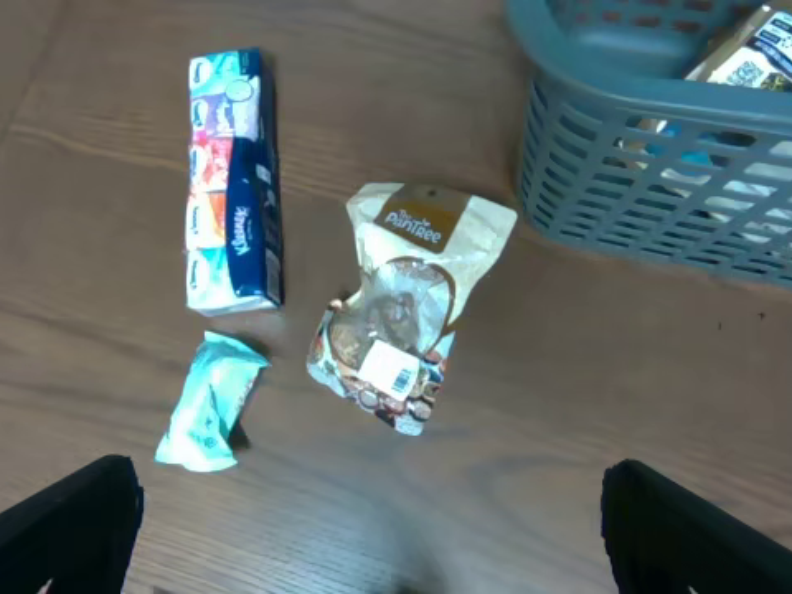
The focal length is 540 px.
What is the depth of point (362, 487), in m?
0.466
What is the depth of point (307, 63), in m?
0.594
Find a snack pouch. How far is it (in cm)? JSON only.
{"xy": [433, 231], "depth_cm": 47.1}
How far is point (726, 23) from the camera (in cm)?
48.8
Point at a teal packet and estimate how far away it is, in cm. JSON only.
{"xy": [226, 363], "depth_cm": 46.0}
